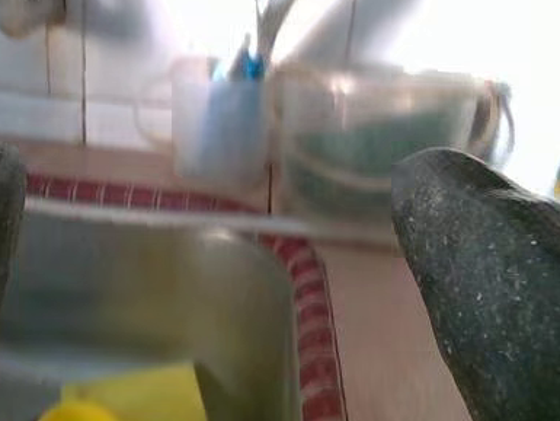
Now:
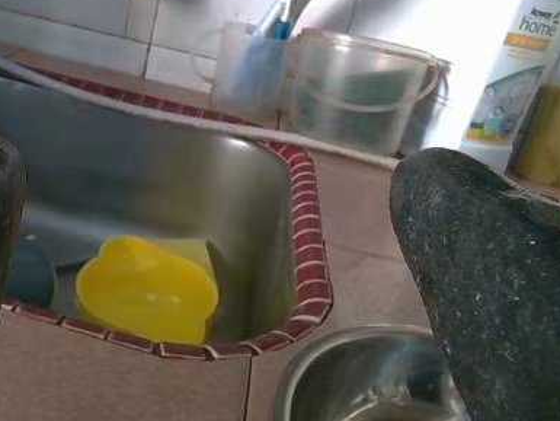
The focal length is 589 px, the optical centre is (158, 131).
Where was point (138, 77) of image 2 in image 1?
[77, 146]
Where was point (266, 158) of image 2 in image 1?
[258, 256]
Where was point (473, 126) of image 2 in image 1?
out of view
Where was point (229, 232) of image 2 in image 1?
[224, 348]
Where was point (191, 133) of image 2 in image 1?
[145, 235]
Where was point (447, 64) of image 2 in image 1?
[505, 89]
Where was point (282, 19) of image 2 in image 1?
[251, 53]
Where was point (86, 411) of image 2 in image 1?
out of view
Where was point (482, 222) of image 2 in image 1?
on the gripper
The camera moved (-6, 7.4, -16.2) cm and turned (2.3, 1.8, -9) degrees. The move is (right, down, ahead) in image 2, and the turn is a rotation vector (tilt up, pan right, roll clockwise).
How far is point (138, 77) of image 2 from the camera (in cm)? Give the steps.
Same point in image 1: (77, 146)
Lens distortion: small
With the camera's turn undone = (77, 146) rotated by (-2.3, -1.8, 9) degrees = (55, 155)
Parallax in x = 55 - 138 = -83 px
Pixels from centre = 55 - 158 = -103 px
Depth = (focal length * move right - pixels from centre * move ahead) / parallax = (589 * (-6) - (-103) * (-16.2)) / (-83) = (-3534 - 1668.6) / (-83) = -5202.6 / (-83) = 62.7 cm
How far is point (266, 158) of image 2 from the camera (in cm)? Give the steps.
Same point in image 1: (258, 256)
Lens distortion: small
With the camera's turn undone = (258, 256) rotated by (-2.3, -1.8, 9) degrees = (217, 293)
Parallax in y = 293 - 158 = 135 px
Pixels from centre = 293 - 131 = 162 px
Depth = (focal length * move down - pixels from centre * move ahead) / parallax = (589 * 7.4 - 162 * (-16.2)) / 135 = (4358.6 - (-2624.4)) / 135 = 6983 / 135 = 51.7 cm
